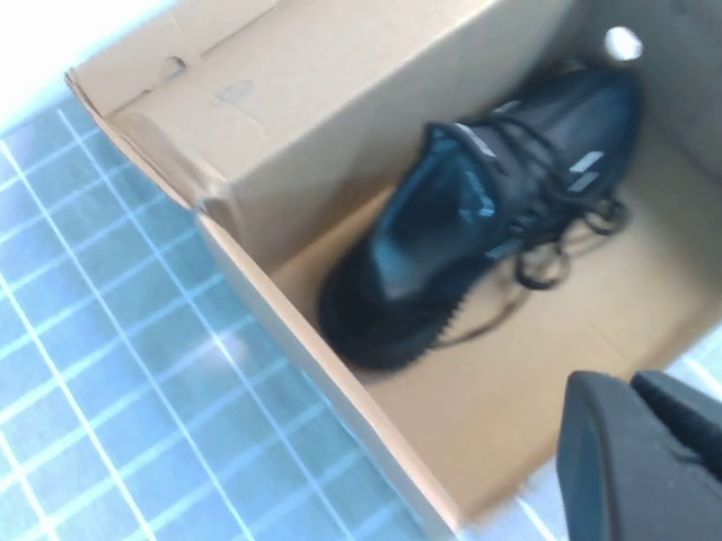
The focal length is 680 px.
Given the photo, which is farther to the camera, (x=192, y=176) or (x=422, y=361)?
(x=422, y=361)

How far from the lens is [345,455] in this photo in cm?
43.2

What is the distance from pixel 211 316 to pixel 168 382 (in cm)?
5.2

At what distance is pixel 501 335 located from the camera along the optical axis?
45.6 centimetres

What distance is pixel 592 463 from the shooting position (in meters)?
0.081

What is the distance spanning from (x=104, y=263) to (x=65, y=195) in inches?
2.58

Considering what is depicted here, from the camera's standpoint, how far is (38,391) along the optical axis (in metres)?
0.455

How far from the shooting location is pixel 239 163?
0.361m

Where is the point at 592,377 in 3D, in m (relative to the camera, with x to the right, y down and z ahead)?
(0.037, 0.015, 0.109)

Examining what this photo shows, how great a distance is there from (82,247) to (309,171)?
0.642 ft

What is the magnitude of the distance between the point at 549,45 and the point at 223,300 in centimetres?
28.7

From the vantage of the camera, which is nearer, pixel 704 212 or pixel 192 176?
pixel 192 176

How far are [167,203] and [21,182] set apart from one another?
0.369ft

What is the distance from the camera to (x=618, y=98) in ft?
1.509

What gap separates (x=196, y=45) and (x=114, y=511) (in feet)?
0.954

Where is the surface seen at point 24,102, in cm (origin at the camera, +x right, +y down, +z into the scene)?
(-24.9, -13.8, 51.7)

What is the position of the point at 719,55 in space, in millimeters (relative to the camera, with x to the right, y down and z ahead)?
(216, -137, 411)

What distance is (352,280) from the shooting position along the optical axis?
1.410 feet

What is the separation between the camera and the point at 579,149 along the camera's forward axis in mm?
437

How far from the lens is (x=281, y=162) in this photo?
0.375m
